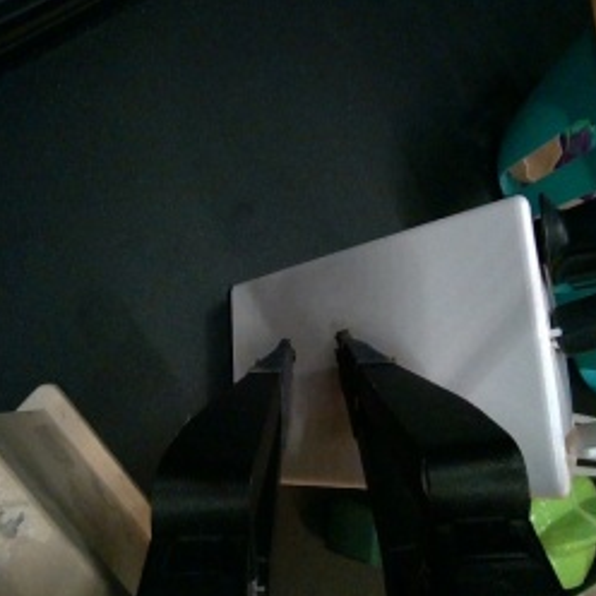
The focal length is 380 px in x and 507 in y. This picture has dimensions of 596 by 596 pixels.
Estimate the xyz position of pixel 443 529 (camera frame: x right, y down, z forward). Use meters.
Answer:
(0.027, 0.033, 0.070)

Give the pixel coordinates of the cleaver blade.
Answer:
(416, 325)

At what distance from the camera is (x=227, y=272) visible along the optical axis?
18.9cm

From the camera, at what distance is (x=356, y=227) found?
0.219 meters

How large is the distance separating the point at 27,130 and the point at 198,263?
0.279ft

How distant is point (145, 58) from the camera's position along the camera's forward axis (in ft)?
0.608

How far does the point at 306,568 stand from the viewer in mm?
189

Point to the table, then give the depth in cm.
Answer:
[205,157], 19.2 cm

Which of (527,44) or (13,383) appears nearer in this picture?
(13,383)

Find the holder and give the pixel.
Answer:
(42, 505)

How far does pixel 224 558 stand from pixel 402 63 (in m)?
0.243

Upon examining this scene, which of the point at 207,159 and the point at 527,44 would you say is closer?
the point at 207,159

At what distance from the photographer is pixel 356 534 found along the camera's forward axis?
0.606ft

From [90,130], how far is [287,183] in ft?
0.319

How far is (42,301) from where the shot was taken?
0.525ft

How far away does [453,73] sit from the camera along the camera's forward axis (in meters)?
0.257

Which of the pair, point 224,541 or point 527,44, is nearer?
point 224,541

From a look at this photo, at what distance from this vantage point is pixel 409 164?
0.776 ft

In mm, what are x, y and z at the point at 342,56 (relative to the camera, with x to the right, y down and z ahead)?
(27, -110, 227)
